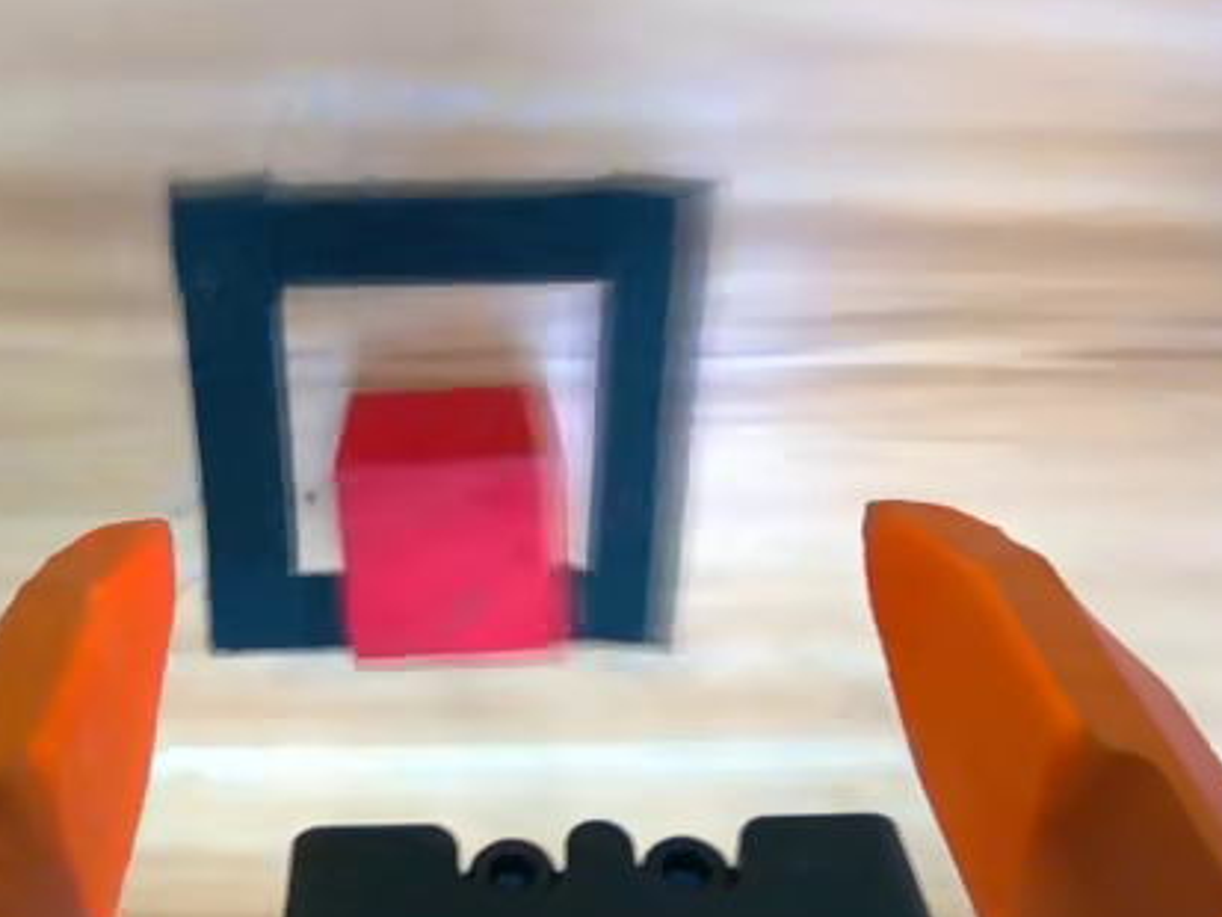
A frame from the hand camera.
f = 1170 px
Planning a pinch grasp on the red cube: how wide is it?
3.8 centimetres
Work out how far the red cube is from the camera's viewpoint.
19.8 centimetres
